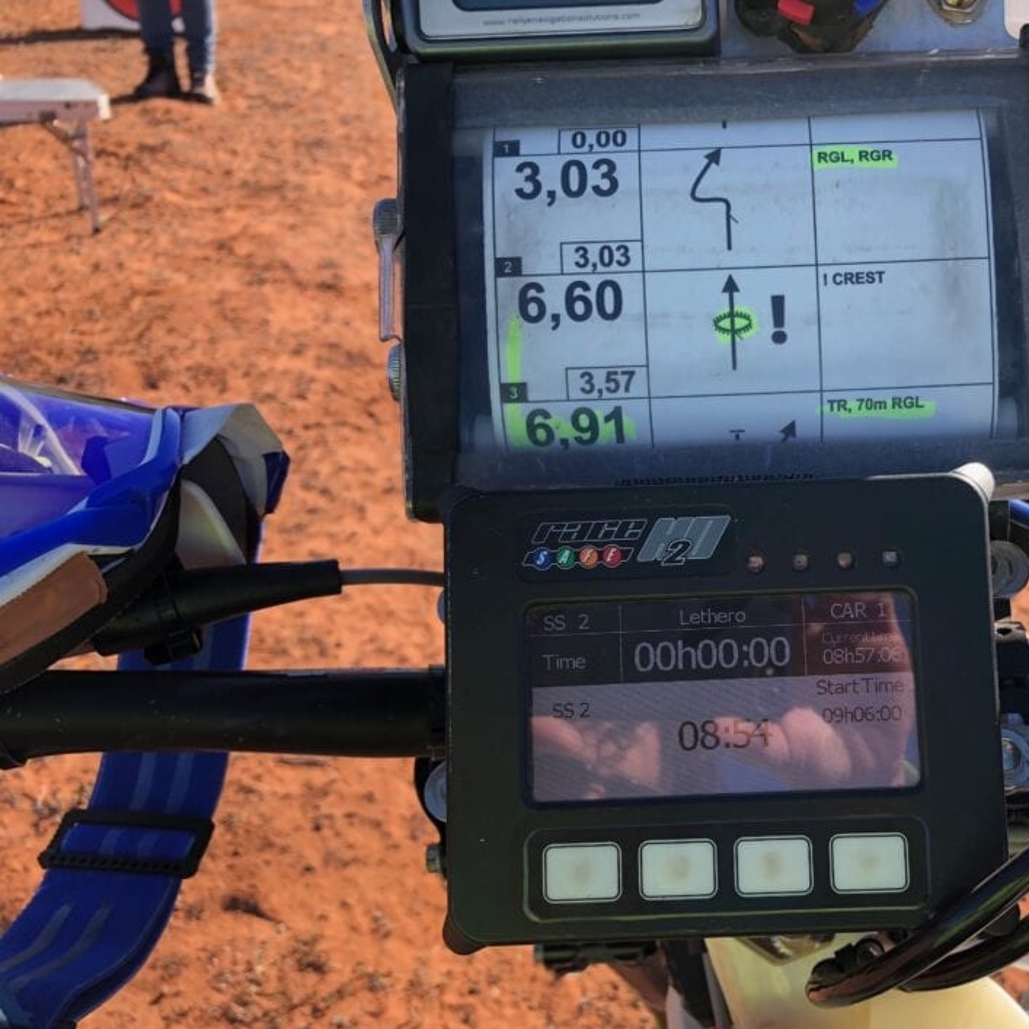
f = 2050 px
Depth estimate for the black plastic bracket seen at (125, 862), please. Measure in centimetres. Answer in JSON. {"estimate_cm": 71.3}
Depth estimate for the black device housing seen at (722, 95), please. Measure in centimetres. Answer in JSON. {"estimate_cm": 61.2}
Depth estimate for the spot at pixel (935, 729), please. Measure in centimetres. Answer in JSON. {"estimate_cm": 55.6}
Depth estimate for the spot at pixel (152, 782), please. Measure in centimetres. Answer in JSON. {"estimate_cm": 73.2}
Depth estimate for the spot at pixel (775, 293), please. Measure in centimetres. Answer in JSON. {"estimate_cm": 60.1}
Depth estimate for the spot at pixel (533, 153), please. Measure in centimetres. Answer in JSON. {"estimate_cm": 61.0}
